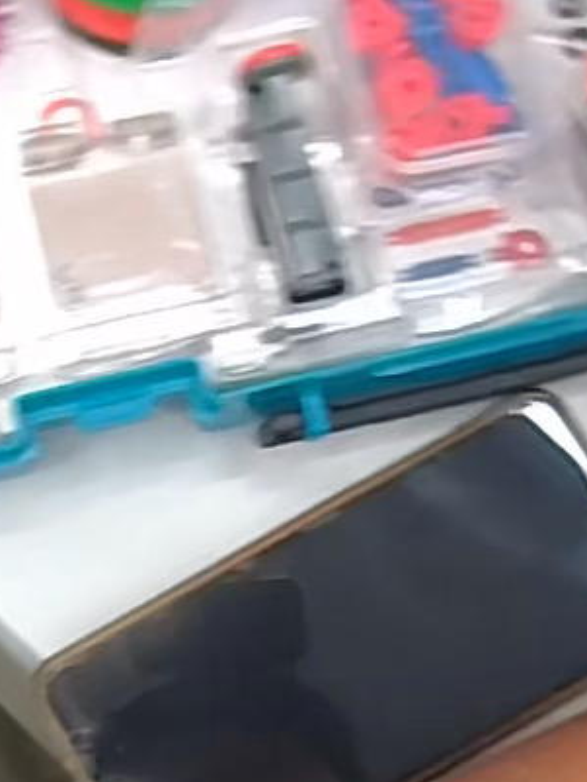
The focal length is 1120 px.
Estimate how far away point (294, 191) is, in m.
0.272
